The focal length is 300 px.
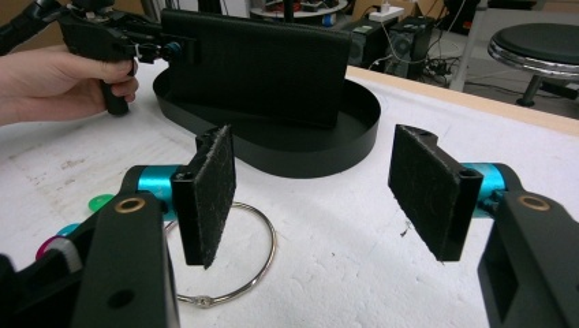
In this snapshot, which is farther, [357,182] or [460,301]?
[357,182]

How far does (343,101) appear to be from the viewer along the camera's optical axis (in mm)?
354

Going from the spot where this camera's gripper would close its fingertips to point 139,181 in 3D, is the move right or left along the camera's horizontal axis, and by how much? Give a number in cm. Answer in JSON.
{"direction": "left", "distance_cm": 5.2}

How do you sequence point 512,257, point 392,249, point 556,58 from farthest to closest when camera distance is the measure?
1. point 556,58
2. point 392,249
3. point 512,257

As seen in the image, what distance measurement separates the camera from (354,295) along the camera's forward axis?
18.2cm

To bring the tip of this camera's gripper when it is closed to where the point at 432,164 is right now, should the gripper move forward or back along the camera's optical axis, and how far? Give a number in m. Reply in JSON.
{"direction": "back", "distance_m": 0.030}

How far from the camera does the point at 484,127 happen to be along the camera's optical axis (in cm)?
31.0

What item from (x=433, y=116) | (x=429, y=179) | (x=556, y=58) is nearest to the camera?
(x=429, y=179)

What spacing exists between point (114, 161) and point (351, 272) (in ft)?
0.83

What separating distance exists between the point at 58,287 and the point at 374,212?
206 mm

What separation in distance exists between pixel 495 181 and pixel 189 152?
0.904 ft

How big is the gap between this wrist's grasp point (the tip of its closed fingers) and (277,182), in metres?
0.15

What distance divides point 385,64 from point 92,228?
5.735 feet

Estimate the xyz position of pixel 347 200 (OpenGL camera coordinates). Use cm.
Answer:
(4.8, -3.0, -24.3)

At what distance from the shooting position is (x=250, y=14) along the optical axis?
2.73 metres

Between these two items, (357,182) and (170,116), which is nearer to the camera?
(357,182)

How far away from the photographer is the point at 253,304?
7.15 inches

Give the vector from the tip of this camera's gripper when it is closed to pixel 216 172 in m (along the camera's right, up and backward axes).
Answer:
(-0.032, 0.004, 0.019)

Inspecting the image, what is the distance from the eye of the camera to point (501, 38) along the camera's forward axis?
84.3 centimetres

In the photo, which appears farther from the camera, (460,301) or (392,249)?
(392,249)

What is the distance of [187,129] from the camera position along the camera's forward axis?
1.089 ft

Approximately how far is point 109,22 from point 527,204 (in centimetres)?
35.7

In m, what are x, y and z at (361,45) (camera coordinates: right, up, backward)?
(0.363, 0.595, -1.496)

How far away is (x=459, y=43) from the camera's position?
2.23m

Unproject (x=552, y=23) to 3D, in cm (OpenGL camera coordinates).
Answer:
(79.8, 42.3, -89.7)

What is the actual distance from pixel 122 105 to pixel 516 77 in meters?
2.15

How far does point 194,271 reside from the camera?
0.659ft
